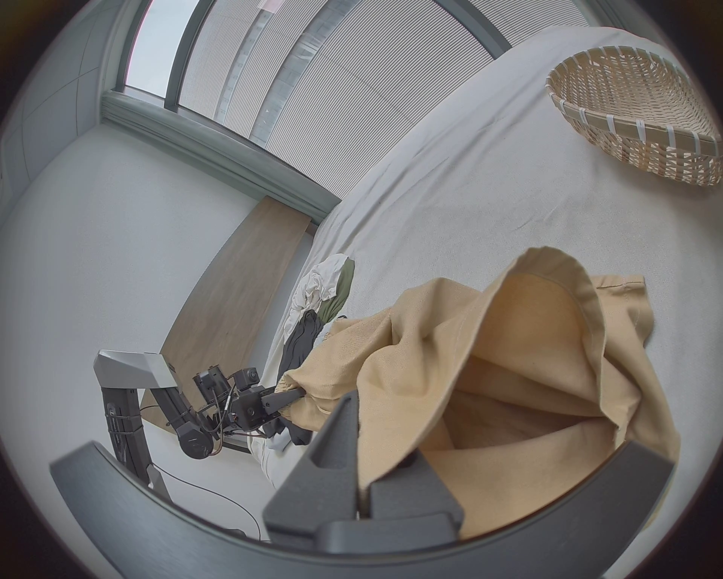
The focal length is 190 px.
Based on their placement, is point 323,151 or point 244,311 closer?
point 244,311

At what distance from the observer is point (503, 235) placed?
7.89 inches

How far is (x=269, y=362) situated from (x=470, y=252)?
798mm

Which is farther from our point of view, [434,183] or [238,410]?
[434,183]

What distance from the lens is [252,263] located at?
1.009 meters

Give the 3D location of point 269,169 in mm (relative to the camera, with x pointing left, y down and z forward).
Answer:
(584, -776, 1058)

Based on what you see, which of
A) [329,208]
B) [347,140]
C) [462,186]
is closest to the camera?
[462,186]

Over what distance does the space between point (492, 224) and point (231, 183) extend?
1.614 metres

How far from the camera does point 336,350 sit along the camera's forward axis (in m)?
0.202

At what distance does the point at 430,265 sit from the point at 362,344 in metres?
0.174

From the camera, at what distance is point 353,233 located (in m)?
0.632

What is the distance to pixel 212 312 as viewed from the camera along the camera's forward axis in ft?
2.606

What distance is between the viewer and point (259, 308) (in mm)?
936

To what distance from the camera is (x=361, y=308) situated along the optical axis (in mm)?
408

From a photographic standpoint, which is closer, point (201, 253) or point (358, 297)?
point (358, 297)

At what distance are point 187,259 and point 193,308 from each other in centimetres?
30.9

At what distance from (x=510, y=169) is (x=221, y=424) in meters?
0.603

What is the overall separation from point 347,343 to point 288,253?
3.602ft

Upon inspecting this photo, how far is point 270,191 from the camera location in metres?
1.198

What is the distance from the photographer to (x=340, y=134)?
981 mm

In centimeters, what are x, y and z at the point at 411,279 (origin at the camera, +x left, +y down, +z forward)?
(-8.4, -1.7, 31.7)

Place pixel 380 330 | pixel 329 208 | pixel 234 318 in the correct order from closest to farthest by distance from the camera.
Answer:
pixel 380 330 → pixel 234 318 → pixel 329 208

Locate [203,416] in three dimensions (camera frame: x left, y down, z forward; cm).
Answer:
(26.2, 21.0, 23.5)
